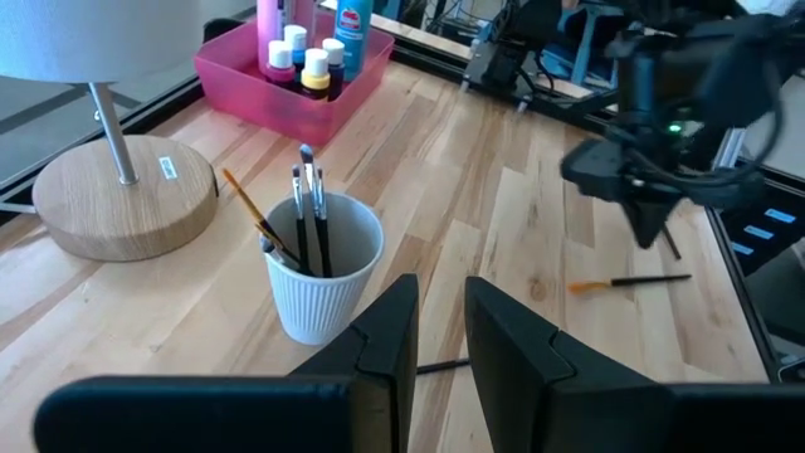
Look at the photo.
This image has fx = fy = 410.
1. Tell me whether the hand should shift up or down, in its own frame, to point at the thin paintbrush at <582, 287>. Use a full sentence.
For pointing at the thin paintbrush at <582, 287>, the required vertical shift in the gripper's frame is down.
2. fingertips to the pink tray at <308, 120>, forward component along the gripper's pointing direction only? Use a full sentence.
Projected onto the approach axis, the distance from the fingertips to the pink tray at <308, 120> comes to 0.408 m.
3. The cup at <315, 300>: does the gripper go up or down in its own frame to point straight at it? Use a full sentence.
For pointing at the cup at <315, 300>, the required vertical shift in the gripper frame is down.
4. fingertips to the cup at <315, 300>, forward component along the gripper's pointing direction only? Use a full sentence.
Projected onto the approach axis, the distance from the fingertips to the cup at <315, 300> comes to 0.140 m.
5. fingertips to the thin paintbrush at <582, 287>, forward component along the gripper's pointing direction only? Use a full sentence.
Projected onto the approach axis, the distance from the fingertips to the thin paintbrush at <582, 287> comes to 0.301 m.
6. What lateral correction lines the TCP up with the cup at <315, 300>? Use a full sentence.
I need to move sideways to line up with the cup at <315, 300>, and the move is 0.070 m to the left.
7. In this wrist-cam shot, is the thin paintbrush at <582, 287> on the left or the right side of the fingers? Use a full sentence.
To bring the tool in line with the thin paintbrush at <582, 287>, nudge it right.
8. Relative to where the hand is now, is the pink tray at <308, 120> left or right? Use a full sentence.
Measured against the claw, the pink tray at <308, 120> lies left.
